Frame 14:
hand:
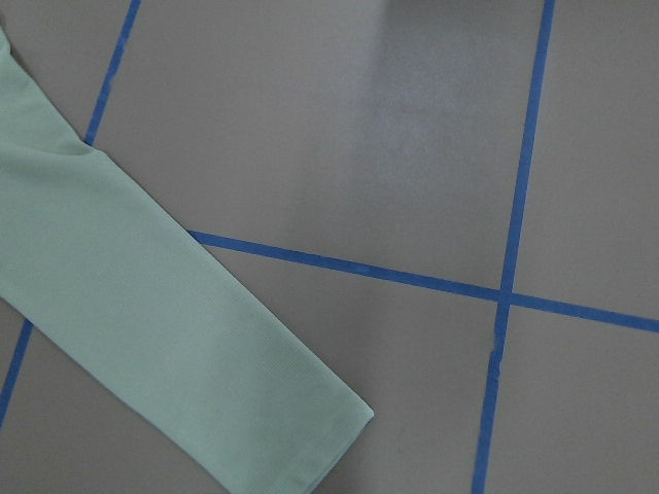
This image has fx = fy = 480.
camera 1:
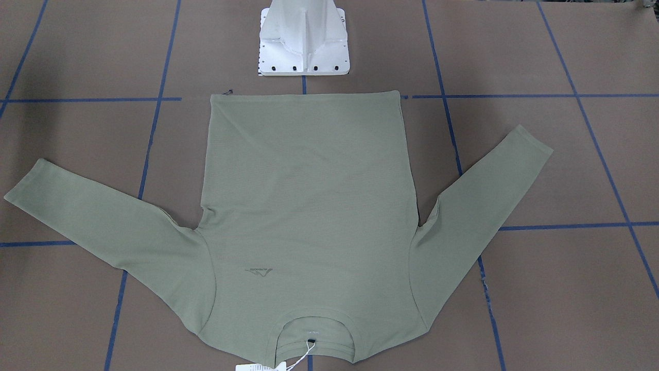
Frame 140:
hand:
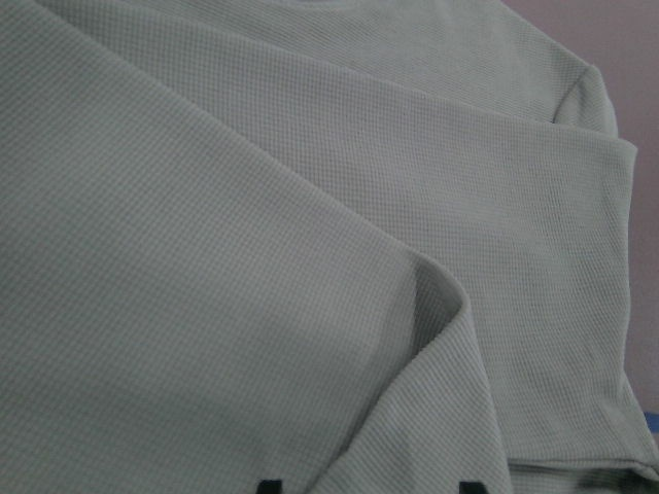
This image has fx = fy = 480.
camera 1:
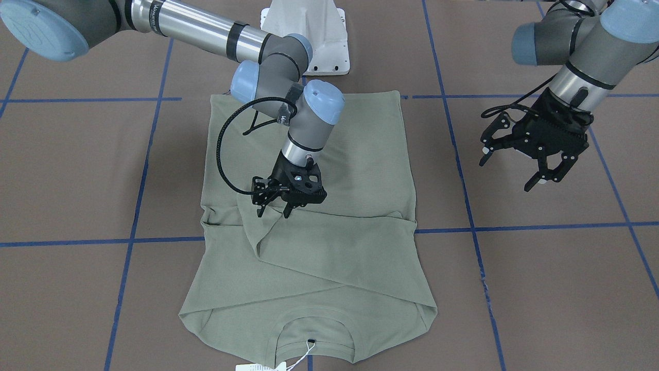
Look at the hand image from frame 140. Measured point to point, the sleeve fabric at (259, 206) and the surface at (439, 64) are 14.3 centimeters apart.
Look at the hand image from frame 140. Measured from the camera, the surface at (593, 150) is 28.6 centimeters away.
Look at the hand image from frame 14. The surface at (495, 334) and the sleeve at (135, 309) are 30.8 centimeters apart.
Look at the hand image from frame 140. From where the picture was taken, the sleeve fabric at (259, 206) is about 19.0 centimeters away.
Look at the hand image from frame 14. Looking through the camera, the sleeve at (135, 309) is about 41.8 centimeters away.
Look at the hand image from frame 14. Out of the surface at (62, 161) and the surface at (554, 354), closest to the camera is the surface at (554, 354).
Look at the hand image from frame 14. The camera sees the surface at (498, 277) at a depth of 40.0 centimeters.
